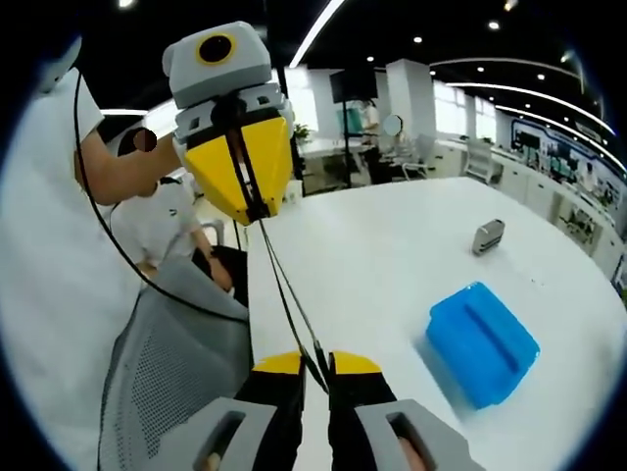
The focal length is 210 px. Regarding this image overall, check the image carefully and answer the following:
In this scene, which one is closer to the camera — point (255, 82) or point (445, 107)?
point (255, 82)

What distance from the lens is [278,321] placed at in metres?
0.32

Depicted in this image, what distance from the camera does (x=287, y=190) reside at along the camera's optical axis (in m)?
0.66

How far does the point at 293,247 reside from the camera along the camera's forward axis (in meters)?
0.49

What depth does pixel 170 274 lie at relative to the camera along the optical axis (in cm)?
23.2

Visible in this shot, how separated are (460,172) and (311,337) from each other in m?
3.23

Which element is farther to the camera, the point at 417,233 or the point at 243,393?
the point at 417,233

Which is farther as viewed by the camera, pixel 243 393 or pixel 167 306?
pixel 167 306

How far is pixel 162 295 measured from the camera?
206mm

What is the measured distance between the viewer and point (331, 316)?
12.43 inches

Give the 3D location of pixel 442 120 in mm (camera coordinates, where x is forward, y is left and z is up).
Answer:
(3709, -3161, 3279)

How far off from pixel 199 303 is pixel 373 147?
2.36 meters

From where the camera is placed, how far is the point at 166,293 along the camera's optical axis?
209 mm

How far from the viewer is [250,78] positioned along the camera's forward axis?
10.6 centimetres

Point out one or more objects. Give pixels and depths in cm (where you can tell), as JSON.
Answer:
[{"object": "grey mesh chair", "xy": [168, 364]}, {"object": "white table", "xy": [392, 255], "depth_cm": 42.1}, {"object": "blue container", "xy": [482, 343], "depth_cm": 21.5}, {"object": "small grey metal block", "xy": [487, 236], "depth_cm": 34.4}]

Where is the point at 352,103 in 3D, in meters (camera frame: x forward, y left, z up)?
(1.476, -0.318, 1.303)

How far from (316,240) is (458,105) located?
242.57 inches

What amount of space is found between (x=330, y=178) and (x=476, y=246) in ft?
8.27
